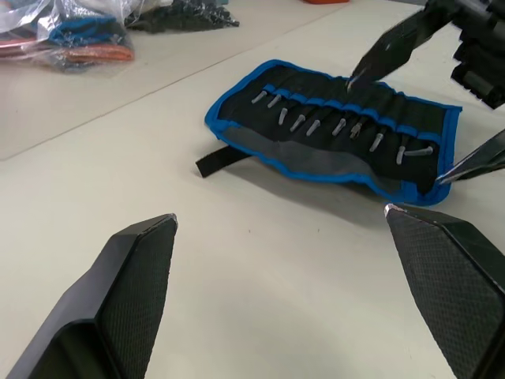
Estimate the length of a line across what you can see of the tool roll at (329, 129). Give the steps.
Actual size: about 20.5 cm
Endpoints: (208, 114), (453, 146)
Size in pixels = sqrt((453 - 208)^2 + (146 - 114)^2) = 247 px
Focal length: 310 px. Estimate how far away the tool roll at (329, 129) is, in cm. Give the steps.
Distance from the camera = focal length * actual size / size in pixels = 310 * 20.5 / 247 = 25.7 cm
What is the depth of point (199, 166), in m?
0.230
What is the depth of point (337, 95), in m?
0.302
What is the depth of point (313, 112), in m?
0.277
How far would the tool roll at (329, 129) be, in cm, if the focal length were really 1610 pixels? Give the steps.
Distance from the camera = focal length * actual size / size in pixels = 1610 * 20.5 / 247 = 133.6 cm
